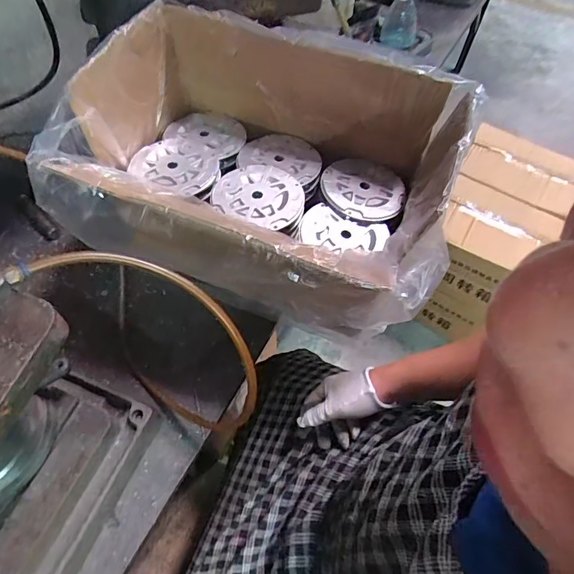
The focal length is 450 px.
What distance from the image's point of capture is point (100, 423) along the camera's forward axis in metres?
0.598

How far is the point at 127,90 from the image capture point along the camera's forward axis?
0.668 meters

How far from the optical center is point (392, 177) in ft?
2.377

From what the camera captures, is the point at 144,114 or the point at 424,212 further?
the point at 144,114

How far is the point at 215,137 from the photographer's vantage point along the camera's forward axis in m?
0.752

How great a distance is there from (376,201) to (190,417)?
42.3cm

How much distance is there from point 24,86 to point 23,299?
1.099 meters

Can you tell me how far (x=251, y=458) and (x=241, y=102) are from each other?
0.569m

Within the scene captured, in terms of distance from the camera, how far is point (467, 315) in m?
1.331

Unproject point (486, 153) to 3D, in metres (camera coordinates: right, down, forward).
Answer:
(0.565, -0.378, 1.265)

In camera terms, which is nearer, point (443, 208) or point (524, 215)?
point (443, 208)

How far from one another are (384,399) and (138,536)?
379mm

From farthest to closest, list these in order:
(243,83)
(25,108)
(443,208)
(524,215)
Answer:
(524,215) → (25,108) → (243,83) → (443,208)

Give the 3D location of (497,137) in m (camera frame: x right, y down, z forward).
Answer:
(0.630, -0.447, 1.336)

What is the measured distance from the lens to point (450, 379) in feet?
1.749

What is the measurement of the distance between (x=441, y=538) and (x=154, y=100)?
730mm

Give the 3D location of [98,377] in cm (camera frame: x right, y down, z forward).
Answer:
(-29.5, 14.1, 69.9)

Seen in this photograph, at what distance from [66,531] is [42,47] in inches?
48.66

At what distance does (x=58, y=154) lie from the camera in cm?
54.9

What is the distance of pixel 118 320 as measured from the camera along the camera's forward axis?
754 mm

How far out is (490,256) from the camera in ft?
3.717

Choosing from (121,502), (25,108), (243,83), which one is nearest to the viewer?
(121,502)
